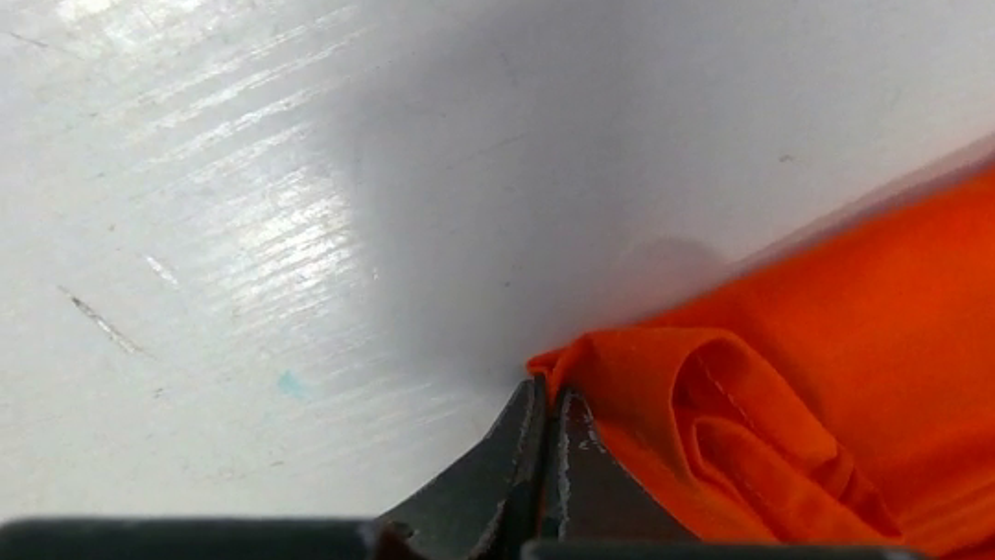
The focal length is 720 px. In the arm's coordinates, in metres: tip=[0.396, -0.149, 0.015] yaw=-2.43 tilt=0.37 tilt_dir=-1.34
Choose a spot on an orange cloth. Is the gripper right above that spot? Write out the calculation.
Orange cloth: pixel (944, 382)
Going straight down, the gripper lands at: (552, 387)
Offset right in the picture ≈ 0.087 m
Offset up in the picture ≈ -0.003 m
Picture right, in the arm's axes = (cos(yaw), sin(yaw)) = (cos(-2.43), sin(-2.43)) = (-0.757, -0.653)
Picture up, in the arm's axes = (-sin(yaw), cos(yaw)) = (0.653, -0.757)
Move = offset right * picture right + offset up * picture up = 0.087 * (-0.757, -0.653) + (-0.003) * (0.653, -0.757) = (-0.068, -0.055) m
Goal = tip + move = (0.396, -0.149) + (-0.068, -0.055) = (0.328, -0.204) m
Length of the move = sqrt((-0.068)^2 + (-0.055)^2) = 0.087 m
Lined up (within 0.02 m)? 0.087 >= 0.02, so no
